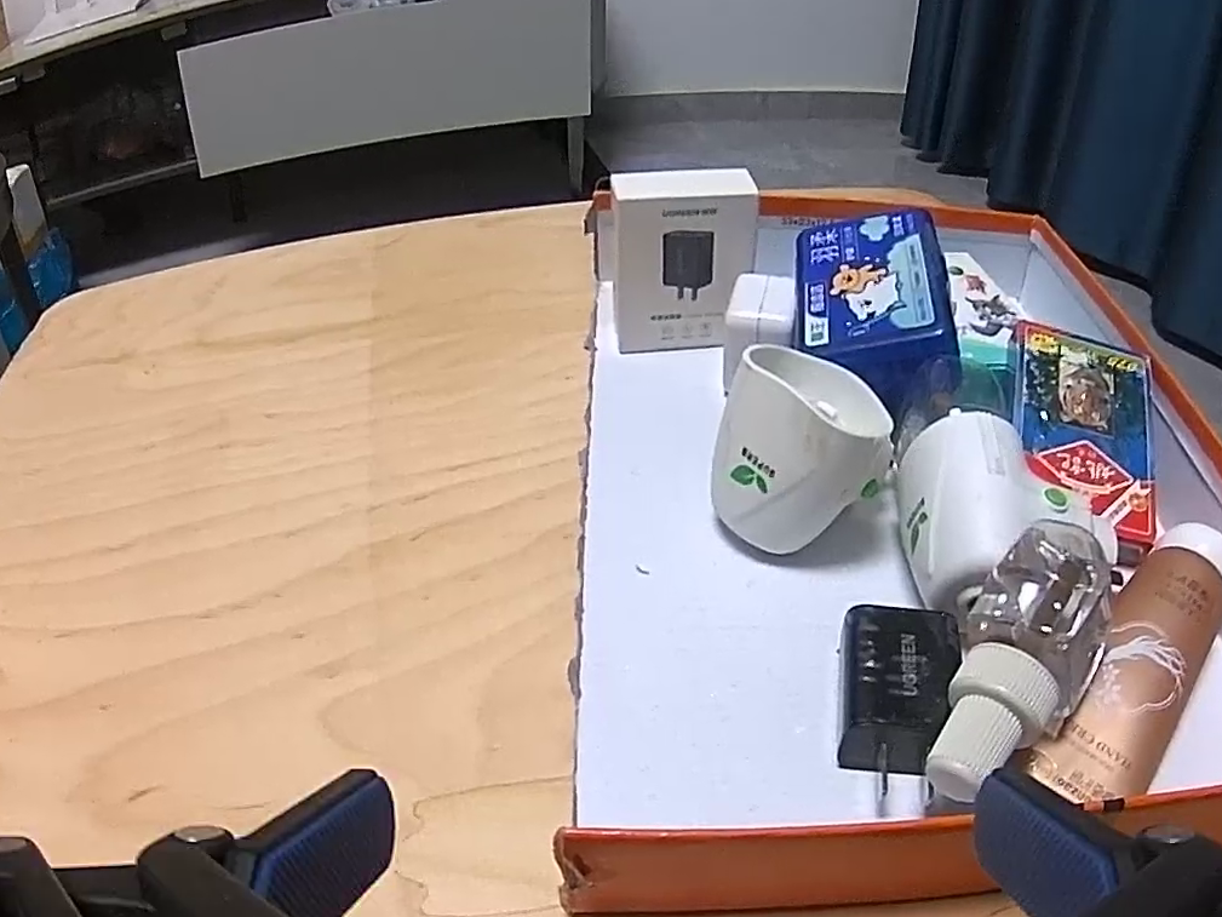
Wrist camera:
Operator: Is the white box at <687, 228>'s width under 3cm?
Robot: Nope
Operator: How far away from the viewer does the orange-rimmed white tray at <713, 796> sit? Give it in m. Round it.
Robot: Approximately 0.24m
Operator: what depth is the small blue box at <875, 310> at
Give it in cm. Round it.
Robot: Approximately 32cm
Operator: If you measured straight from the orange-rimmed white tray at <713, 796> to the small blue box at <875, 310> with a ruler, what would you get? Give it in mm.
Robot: Approximately 188mm
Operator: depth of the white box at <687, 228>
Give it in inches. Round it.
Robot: Approximately 14in
